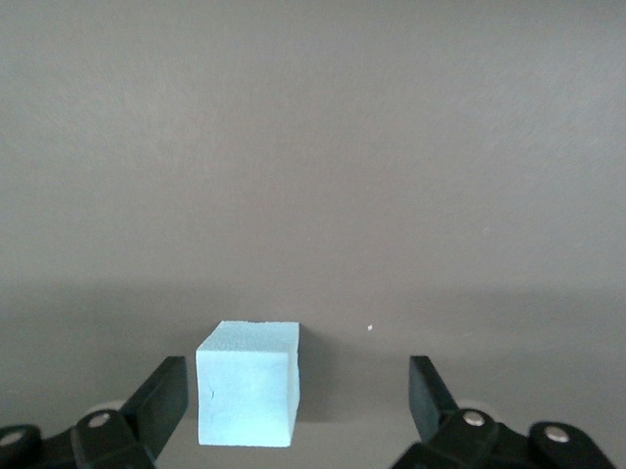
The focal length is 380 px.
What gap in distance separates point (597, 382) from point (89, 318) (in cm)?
39.3

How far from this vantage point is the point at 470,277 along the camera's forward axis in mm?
281

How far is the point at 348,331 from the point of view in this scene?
28.7cm

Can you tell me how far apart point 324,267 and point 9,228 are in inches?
9.41

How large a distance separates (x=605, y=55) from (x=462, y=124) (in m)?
0.110

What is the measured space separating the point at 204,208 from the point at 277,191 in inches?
2.17

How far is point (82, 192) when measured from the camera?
0.279 meters

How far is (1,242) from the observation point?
0.284 m

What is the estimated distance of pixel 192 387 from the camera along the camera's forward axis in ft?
0.959

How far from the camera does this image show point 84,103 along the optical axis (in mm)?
273

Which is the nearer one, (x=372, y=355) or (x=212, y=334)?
(x=212, y=334)

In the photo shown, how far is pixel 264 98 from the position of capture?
270 mm

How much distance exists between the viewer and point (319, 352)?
28.9cm

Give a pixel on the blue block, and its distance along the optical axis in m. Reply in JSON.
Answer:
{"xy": [247, 383], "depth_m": 0.232}

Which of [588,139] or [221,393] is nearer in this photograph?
[221,393]

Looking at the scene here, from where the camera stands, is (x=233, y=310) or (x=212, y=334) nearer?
(x=212, y=334)

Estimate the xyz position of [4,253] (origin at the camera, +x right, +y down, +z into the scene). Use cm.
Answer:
(-23.6, 1.3, 28.4)

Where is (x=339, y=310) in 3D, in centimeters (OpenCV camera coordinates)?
(1.8, 5.6, 28.5)
